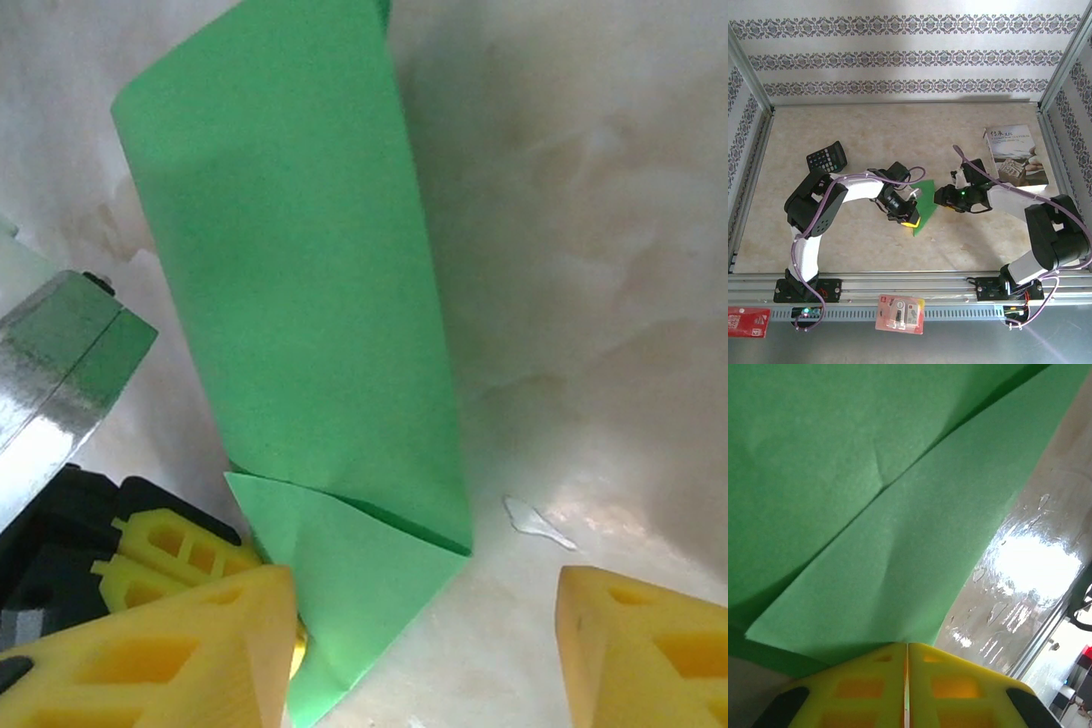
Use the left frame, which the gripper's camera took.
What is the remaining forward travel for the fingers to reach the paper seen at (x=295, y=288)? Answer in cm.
5.9 centimetres
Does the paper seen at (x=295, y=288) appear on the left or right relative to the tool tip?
Left
